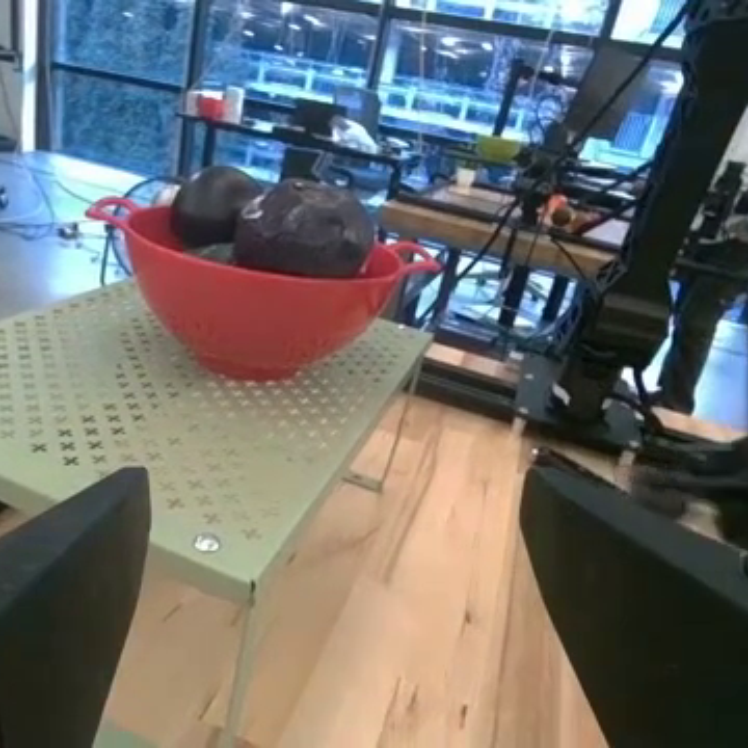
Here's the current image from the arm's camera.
Question: In image space from the wrist cam, does the gripper go up or down toward the dark fruit at column 304, row 227? Tell me briefly.
Answer: Up, as the camera sees it.

Question: I'm aiming for the pale-green cross-patterned stand at column 59, row 395: left or right from here? Tell me briefly.
Answer: Confirmed: left.

Question: Question for the scene: gripper goes 0.1 meters ahead in its facing direction — is the dark fruit at column 304, row 227 still beyond it? Write 1 for yes and 0 for no.
Answer: 1

Question: from the fingertips, is the red bowl at column 262, row 323 under 0.12 meters away
Write 1 for yes and 0 for no.
Answer: 0

